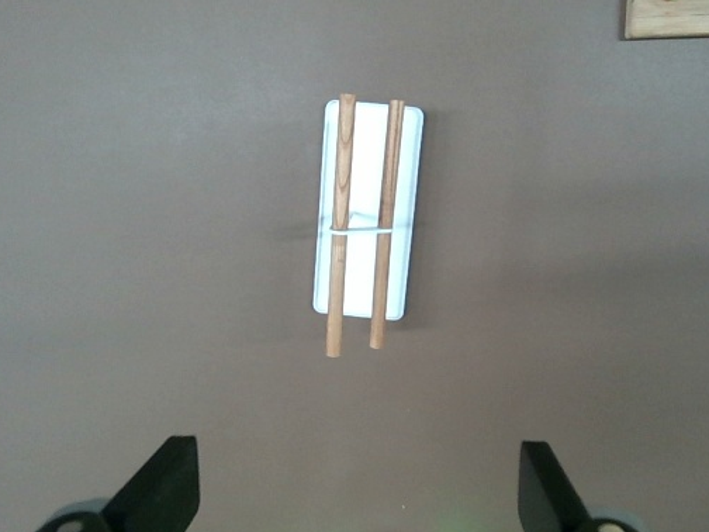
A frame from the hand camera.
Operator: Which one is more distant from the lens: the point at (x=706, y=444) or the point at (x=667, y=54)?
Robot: point at (x=706, y=444)
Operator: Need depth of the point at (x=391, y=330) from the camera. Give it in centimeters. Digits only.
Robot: 64.5
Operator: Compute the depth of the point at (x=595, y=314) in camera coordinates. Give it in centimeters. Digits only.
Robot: 61.7
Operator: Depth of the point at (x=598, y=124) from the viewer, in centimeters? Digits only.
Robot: 57.0
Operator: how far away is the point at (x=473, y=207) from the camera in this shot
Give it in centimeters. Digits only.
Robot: 60.3
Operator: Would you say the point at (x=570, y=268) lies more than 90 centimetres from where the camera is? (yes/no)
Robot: No.
